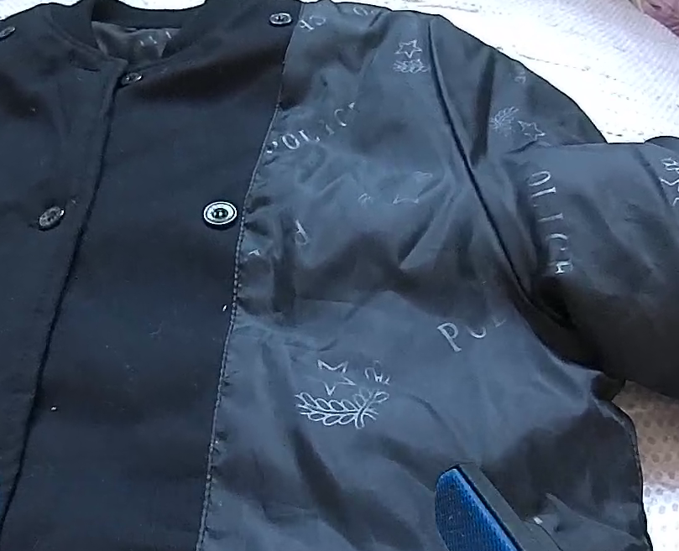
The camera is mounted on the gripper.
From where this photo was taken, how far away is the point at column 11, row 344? 17.0 cm.
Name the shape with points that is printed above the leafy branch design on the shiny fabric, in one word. Star
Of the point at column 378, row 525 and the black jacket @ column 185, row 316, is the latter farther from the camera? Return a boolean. True
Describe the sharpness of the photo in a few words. Slightly soft and grainy
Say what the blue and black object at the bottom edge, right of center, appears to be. It appears to be a finger of the gripper.
